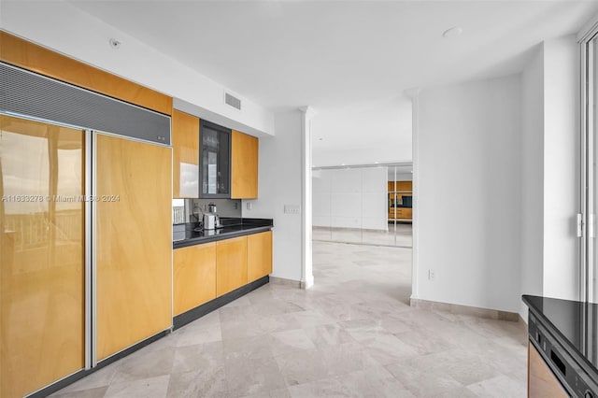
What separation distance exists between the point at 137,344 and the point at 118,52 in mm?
2401

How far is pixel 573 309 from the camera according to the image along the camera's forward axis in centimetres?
108

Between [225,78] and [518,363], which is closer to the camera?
[518,363]

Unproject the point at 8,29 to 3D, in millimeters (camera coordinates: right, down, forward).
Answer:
(-1674, -978, 1643)

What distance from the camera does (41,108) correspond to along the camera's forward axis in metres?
1.80

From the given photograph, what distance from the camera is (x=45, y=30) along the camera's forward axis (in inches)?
70.8

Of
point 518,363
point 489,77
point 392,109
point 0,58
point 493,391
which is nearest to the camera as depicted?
point 0,58

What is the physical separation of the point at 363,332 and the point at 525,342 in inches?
57.0

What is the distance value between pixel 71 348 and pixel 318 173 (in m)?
7.73

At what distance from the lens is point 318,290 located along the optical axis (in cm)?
415

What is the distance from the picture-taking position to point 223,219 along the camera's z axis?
4590mm

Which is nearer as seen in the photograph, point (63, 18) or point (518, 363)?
point (63, 18)

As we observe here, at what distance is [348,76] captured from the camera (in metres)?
3.12

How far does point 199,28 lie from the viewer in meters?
2.23

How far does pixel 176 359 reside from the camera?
7.62 feet

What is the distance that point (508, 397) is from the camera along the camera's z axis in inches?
73.3

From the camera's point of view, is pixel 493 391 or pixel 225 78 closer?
pixel 493 391

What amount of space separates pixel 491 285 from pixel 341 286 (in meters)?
1.94

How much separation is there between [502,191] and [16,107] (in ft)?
13.6

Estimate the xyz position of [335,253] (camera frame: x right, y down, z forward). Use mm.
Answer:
(895, 1326, 6906)

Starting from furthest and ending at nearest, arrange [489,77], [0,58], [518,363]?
[489,77] → [518,363] → [0,58]

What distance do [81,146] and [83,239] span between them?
0.67 m

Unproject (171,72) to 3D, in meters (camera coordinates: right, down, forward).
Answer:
(-1.21, -1.20, 2.71)
